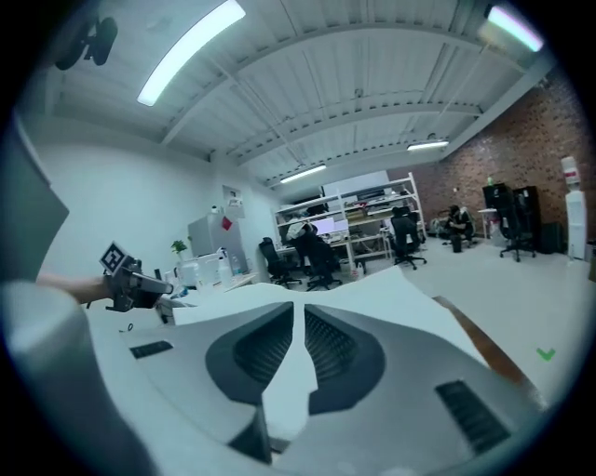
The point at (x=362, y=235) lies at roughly 3.47 m from the camera.
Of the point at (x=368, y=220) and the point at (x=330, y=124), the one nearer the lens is the point at (x=330, y=124).
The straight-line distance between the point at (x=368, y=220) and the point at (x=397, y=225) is 1.02 m.
